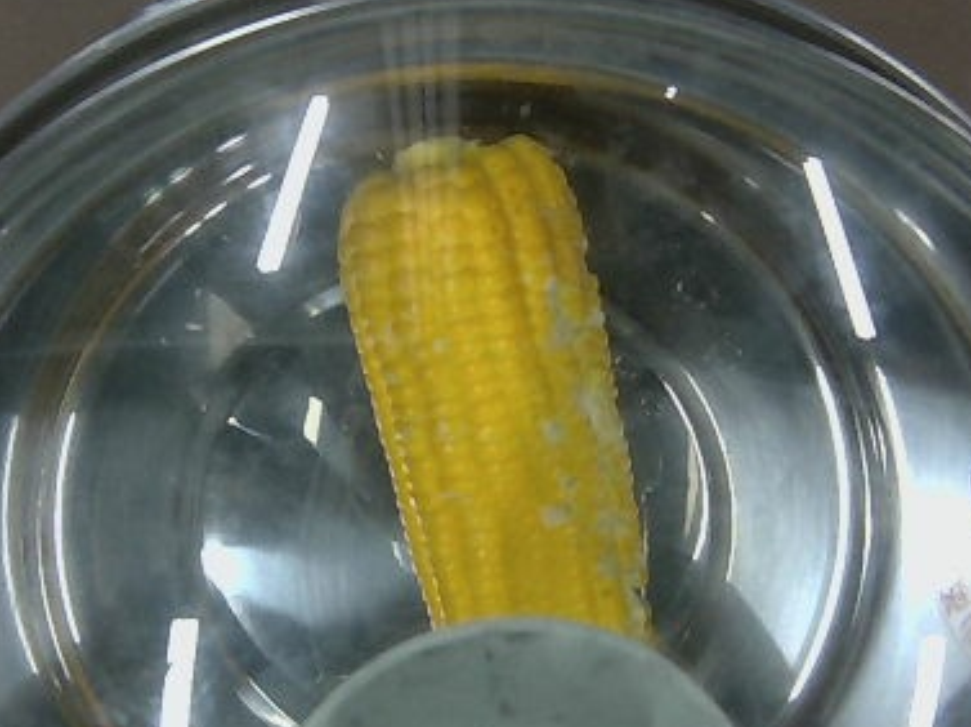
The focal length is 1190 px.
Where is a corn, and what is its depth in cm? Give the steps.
Location: (470, 287)
Endpoints: (380, 427), (612, 369)
Size in the image = √((612 - 380)² + (427 - 369)²) = 239 px
Actual size ≈ 4.8 cm
Distance = focal length × actual size / size in the image = 1190 × 4.8 / 239 = 23.9 cm
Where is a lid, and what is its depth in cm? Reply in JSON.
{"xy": [81, 532], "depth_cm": 25.1}
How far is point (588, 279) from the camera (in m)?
0.239
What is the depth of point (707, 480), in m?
0.286
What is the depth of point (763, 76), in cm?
18.9
